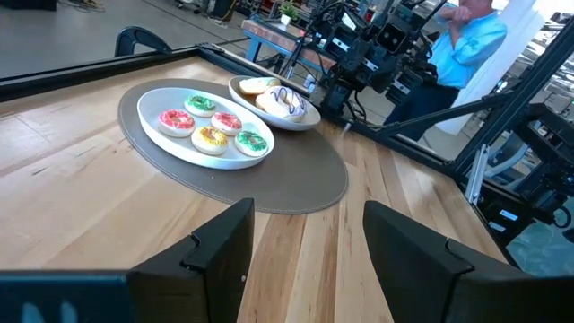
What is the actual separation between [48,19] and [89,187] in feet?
11.049

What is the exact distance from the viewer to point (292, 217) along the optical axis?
0.369 m

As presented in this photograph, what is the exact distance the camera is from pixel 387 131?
0.760 metres

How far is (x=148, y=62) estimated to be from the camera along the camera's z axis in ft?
1.869

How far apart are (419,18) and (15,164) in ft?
2.035

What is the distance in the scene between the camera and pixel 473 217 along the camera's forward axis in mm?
611

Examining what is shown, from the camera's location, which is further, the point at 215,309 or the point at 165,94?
the point at 165,94

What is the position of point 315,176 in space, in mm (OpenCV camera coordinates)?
(43, 19, 476)

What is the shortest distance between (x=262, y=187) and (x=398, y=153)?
0.497m

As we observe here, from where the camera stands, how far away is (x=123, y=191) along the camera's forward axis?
293 millimetres

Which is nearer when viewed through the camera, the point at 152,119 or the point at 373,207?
the point at 373,207

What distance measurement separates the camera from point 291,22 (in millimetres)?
2029

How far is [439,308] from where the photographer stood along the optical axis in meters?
0.065

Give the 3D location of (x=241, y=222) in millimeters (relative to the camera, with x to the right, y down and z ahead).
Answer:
(-14, 17, 83)

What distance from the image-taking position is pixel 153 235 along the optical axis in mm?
266

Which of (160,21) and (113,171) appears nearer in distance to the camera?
(113,171)

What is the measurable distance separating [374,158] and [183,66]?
480mm
